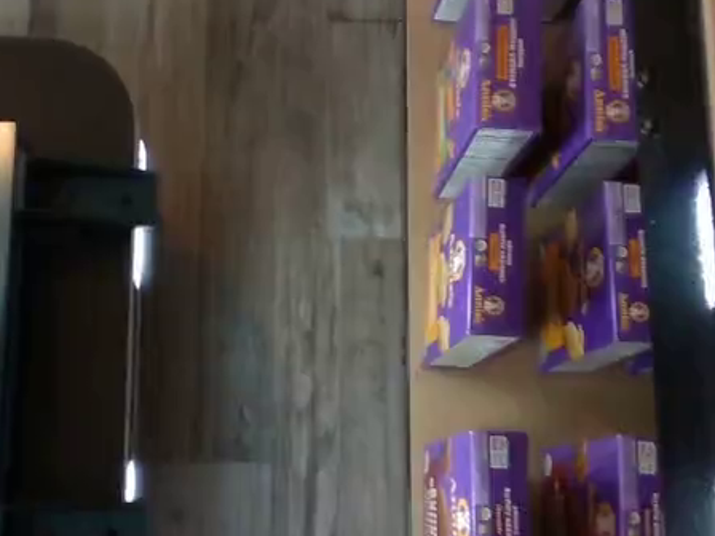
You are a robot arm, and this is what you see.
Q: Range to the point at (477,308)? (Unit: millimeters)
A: Its depth is about 794 mm.
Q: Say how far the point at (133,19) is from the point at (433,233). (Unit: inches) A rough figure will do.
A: approx 17 in
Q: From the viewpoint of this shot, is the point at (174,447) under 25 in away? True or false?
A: false
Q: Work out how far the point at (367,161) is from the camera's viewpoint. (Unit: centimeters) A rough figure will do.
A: Roughly 111 cm.
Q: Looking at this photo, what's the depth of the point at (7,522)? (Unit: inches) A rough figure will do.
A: The point at (7,522) sits about 24 in away.
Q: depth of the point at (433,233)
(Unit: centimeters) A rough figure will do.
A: That's 101 cm.
